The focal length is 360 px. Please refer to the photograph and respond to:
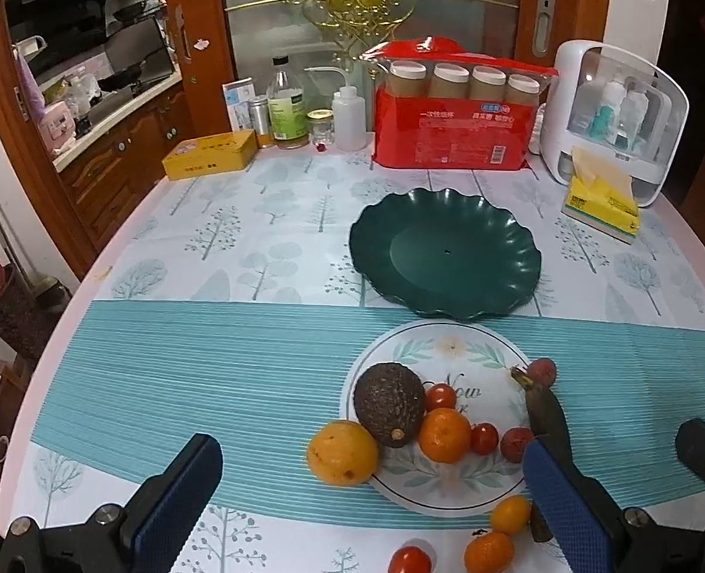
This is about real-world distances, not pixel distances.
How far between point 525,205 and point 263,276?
1.390ft

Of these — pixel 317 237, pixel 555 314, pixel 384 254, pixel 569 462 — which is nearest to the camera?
pixel 569 462

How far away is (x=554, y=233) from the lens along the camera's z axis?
488 mm

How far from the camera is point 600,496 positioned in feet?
0.207

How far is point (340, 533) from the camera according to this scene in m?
0.238

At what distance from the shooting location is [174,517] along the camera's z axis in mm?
71

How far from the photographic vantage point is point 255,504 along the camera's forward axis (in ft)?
0.844

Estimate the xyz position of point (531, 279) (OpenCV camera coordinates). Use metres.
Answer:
(0.210, -0.014, 0.391)

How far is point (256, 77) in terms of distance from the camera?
698 millimetres

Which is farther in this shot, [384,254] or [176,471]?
[384,254]

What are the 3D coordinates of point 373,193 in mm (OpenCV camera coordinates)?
(32, -148, 564)

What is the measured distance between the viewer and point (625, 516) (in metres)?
0.054

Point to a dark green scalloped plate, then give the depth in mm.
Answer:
(447,250), 452 mm

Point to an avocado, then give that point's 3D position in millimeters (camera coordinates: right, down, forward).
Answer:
[388, 402], at (27, 87, 260)

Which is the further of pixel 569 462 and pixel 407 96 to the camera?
pixel 407 96

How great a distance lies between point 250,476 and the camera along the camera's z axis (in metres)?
0.275

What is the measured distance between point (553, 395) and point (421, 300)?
171 mm

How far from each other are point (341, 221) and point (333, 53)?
1.464 feet

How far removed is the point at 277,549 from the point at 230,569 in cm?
4.6
